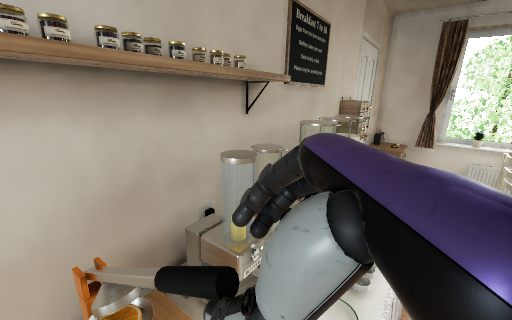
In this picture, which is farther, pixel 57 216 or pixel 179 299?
pixel 179 299

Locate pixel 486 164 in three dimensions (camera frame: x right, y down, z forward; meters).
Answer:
(2.731, 0.053, 2.846)

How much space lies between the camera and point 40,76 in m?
0.479

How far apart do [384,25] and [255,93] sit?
2.562 meters

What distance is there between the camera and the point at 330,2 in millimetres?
1490

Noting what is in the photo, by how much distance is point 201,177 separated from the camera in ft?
2.886

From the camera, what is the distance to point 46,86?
1.605 ft

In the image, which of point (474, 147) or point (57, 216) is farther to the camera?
point (474, 147)

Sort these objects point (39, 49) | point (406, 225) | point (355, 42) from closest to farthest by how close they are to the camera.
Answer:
1. point (406, 225)
2. point (39, 49)
3. point (355, 42)

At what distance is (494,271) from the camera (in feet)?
0.218

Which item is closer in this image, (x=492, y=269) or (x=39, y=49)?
(x=492, y=269)

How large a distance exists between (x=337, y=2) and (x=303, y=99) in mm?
732

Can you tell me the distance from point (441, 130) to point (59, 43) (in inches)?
154.81

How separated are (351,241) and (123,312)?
466 mm

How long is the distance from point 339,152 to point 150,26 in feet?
2.233

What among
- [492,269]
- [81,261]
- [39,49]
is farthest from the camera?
[81,261]

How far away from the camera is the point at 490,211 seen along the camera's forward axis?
7.7cm

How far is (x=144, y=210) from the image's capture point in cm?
71.7

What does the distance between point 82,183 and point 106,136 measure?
0.408ft

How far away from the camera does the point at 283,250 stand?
0.131 m

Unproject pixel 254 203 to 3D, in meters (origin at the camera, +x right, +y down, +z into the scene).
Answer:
(-0.002, 0.054, 0.298)

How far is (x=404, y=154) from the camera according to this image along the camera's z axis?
3174 mm

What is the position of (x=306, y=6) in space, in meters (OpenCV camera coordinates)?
(0.260, -0.791, 1.237)
